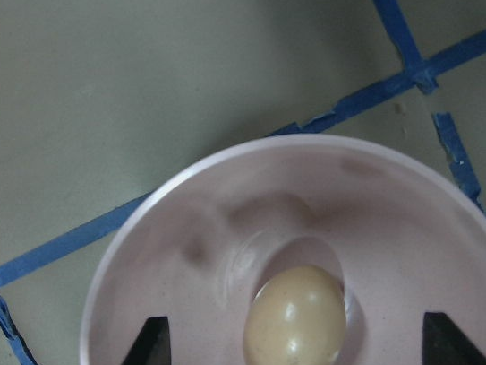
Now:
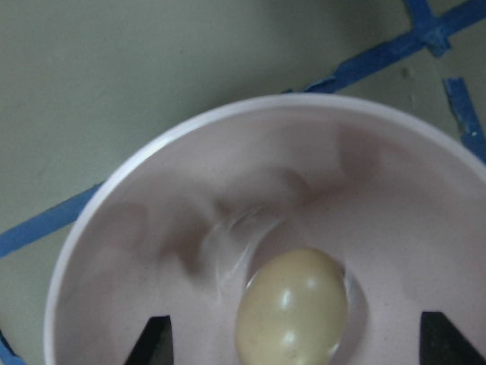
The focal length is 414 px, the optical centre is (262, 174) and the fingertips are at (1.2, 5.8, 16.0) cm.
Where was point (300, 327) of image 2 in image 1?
[302, 337]
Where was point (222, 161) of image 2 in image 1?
[233, 189]
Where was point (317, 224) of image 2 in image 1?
[319, 244]
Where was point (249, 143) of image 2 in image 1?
[258, 173]
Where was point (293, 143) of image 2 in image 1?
[296, 173]
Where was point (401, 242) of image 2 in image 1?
[396, 261]
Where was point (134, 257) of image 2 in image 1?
[154, 274]
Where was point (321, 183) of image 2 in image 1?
[323, 208]
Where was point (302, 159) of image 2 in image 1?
[305, 187]
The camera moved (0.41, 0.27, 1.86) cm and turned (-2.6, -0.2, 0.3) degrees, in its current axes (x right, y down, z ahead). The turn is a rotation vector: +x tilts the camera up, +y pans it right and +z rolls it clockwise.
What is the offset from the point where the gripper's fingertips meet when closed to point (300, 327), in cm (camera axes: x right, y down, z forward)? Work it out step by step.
Match in image 1: (302, 337)
Lens distortion: small, but the parallax is too slight for a reliable depth
Depth by eye ~ 15.4 cm
Right of the camera = (x - centre x) * depth / focal length = (300 - 262) * 15.4 / 414 = 1.4 cm
Down from the camera = (y - centre y) * depth / focal length = (327 - 174) * 15.4 / 414 = 5.7 cm
From the fingertips = (right, down, depth) - fingertips = (1.4, 5.7, 15.4) - (1.2, 5.8, 16.0) = (0.2, -0.1, -0.6) cm
Is that point where the fingertips would close? yes
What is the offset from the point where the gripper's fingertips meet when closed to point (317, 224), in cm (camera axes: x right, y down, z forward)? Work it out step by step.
Match in image 1: (319, 244)
Lens distortion: small
With the camera's turn undone = (319, 244) rotated by (2.6, 0.2, -0.3) degrees = (320, 225)
Disparity in x = 320 - 317 = 3 px, too small to triangulate
Depth by eye ~ 17.9 cm
Right of the camera = (x - centre x) * depth / focal length = (317 - 262) * 17.9 / 414 = 2.4 cm
Down from the camera = (y - centre y) * depth / focal length = (224 - 174) * 17.9 / 414 = 2.2 cm
From the fingertips = (right, down, depth) - fingertips = (2.4, 2.2, 17.9) - (1.2, 5.8, 16.0) = (1.2, -3.6, 1.9) cm
Is that point where the fingertips would close? no
